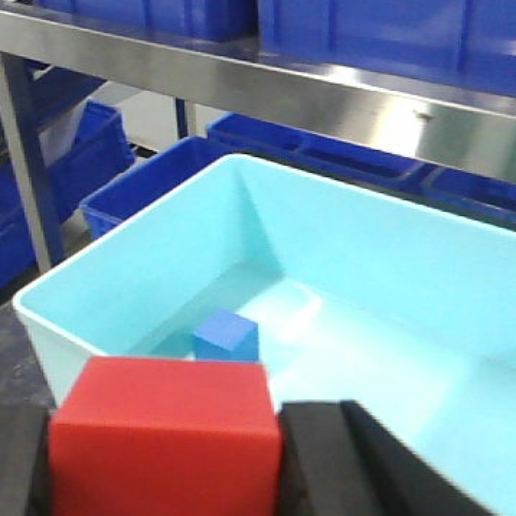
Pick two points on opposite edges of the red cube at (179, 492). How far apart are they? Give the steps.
Real size ≈ 3.3 cm
Edge pixels: (54, 492), (276, 492)
Size in the image = 276 - 54 = 222 px
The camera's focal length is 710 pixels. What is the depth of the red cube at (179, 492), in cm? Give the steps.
Depth = focal length * real size / size in the image = 710 * 3.3 / 222 = 10.6 cm
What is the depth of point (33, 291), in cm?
44.9
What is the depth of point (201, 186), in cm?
53.7
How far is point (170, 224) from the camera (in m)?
0.521
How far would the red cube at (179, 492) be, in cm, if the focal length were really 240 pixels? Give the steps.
Depth = focal length * real size / size in the image = 240 * 3.3 / 222 = 3.6 cm
